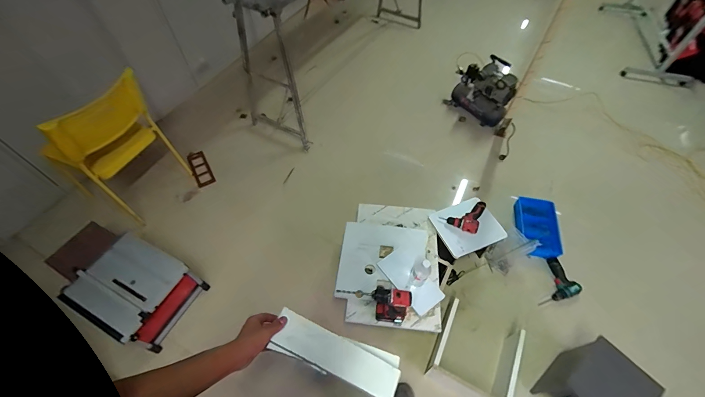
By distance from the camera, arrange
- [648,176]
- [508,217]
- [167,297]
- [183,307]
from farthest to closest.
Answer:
[648,176] → [508,217] → [183,307] → [167,297]

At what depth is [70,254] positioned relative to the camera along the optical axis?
4.398 feet

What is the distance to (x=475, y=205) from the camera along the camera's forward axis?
1.529m

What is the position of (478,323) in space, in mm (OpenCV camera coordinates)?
(585, 583, 1455)

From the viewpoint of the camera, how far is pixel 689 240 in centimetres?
168.3

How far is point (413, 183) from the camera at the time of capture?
2.483 metres

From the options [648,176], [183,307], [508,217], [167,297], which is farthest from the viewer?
[648,176]

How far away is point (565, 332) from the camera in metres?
1.417

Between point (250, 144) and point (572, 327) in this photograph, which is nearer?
point (572, 327)

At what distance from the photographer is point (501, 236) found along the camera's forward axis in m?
1.435

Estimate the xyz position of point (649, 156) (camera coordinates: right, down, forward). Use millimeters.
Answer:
(1820, -260, 1916)

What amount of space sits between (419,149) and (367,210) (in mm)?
1074

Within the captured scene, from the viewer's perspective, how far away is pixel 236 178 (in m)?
1.932

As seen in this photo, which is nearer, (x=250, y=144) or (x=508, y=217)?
(x=508, y=217)

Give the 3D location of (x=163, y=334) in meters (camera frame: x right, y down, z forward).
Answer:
(-0.820, 0.593, 1.360)

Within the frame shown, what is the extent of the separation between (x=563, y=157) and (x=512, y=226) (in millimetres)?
948

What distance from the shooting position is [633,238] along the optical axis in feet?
6.081

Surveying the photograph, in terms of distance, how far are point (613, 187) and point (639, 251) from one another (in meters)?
0.410

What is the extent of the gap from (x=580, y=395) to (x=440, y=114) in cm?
183.0

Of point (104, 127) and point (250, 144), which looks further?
point (250, 144)

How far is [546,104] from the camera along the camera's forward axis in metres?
2.222

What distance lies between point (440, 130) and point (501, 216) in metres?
0.884

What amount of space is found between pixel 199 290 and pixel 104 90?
2.994 feet
